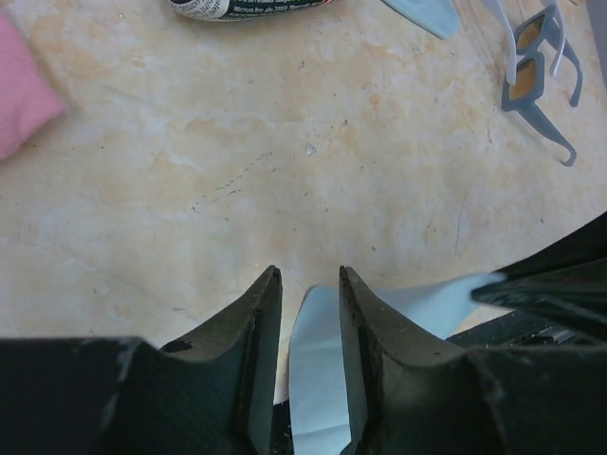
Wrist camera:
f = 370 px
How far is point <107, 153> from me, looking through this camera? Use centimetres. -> 20.0 cm.
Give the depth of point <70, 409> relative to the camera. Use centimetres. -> 3.0 cm.
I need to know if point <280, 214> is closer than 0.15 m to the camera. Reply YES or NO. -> NO.
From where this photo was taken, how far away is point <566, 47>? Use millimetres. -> 465 mm.
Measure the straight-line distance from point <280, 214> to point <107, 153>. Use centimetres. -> 10.8 cm.
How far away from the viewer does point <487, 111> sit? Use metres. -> 0.401 m.
